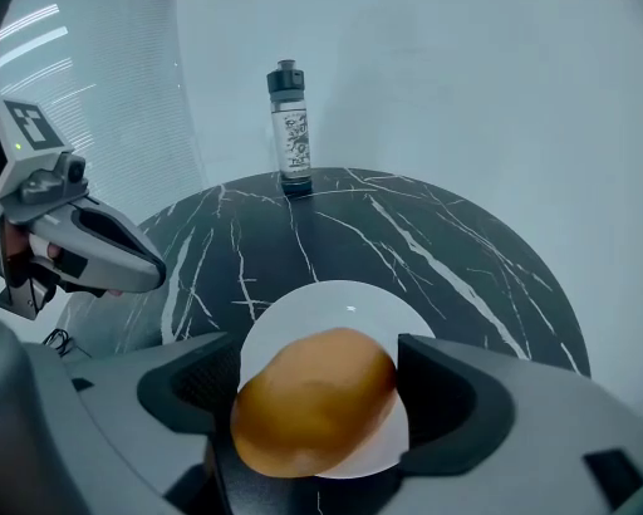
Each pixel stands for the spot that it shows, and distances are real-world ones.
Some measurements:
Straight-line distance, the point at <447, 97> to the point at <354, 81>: 11.2 in.
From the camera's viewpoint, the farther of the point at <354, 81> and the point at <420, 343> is the point at <354, 81>.
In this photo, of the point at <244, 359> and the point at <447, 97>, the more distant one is the point at <447, 97>.
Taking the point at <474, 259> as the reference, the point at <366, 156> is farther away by 13.3 in.
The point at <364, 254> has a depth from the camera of 9.2 in.
